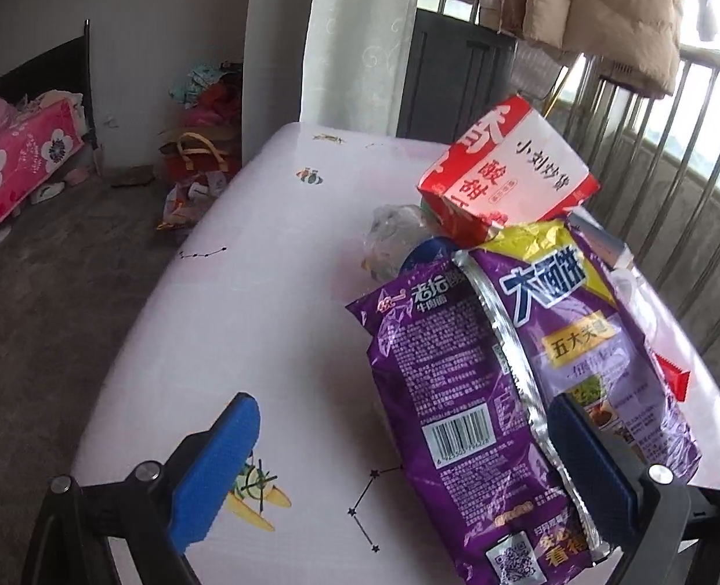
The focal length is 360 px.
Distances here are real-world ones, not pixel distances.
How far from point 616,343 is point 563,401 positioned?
5.37 inches

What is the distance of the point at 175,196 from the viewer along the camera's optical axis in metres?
1.211

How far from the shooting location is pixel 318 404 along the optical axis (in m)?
0.222

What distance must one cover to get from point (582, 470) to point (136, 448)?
232 millimetres

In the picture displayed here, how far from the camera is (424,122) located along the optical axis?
3.438ft

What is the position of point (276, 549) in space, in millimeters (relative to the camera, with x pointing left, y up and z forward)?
(48, -134, 149)

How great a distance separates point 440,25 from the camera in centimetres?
83.5

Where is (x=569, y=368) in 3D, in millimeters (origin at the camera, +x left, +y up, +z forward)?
(-120, -44, 177)

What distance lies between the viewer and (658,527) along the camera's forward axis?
3.7 centimetres

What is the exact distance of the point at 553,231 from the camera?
0.719 ft

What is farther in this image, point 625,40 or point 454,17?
point 454,17

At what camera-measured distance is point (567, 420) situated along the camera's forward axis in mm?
84

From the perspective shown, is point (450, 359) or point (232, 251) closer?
point (450, 359)

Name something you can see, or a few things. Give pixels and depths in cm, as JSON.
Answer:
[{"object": "purple bag", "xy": [520, 391], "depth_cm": 17.7}]

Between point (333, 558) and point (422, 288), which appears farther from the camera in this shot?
point (422, 288)

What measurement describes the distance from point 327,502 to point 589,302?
20.1 centimetres

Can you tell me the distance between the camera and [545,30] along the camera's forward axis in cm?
64.8

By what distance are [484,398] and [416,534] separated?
0.087 meters
